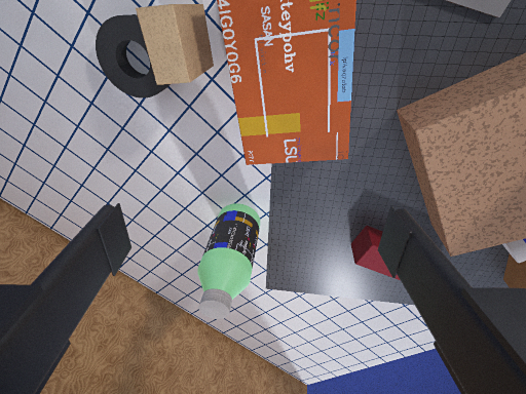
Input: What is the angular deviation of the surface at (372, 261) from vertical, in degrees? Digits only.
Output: 90
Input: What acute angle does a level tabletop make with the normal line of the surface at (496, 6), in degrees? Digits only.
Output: 90
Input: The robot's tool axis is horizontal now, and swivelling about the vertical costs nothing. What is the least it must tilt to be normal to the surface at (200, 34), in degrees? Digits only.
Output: 0
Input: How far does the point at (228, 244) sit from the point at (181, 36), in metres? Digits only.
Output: 0.195
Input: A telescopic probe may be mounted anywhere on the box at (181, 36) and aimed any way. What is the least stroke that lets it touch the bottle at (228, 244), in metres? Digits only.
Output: 0.164
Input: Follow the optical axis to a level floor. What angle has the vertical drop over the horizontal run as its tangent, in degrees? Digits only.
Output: 55
